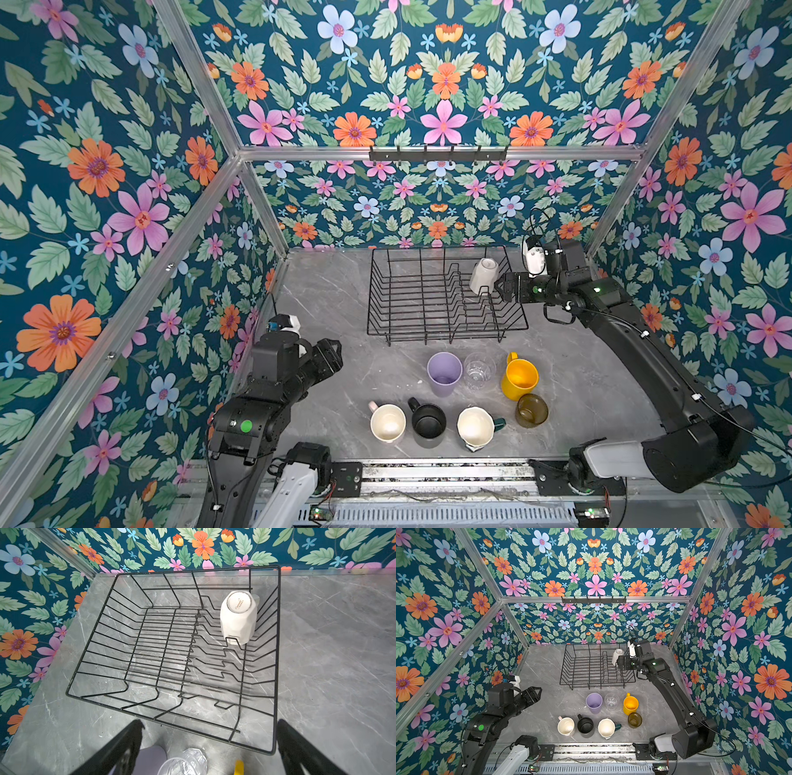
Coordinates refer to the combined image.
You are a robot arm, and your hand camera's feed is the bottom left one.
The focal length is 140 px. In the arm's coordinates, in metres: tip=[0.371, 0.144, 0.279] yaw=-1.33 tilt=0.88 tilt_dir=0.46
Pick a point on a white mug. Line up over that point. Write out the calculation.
White mug: at (238, 617)
Where the gripper would land: (234, 712)
Gap right in the image ≈ 0.030 m
Gap up in the image ≈ 0.155 m
Image right, in the arm's axes = (cos(yaw), sin(yaw)) = (cos(-1.33), sin(-1.33)) = (0.238, -0.971)
Image up, in the arm's axes = (-sin(yaw), cos(yaw)) = (0.971, 0.238)
Move = gap right · image right + gap up · image up = 0.030 · (0.238, -0.971) + 0.155 · (0.971, 0.238) = (0.158, 0.008) m
Target = tip + move = (0.371, 0.144) + (0.158, 0.008) = (0.529, 0.152) m
Distance to move = √(0.158² + 0.008²) = 0.158 m
Lined up before the move (within 0.02 m)? 0.158 ≥ 0.02, so no
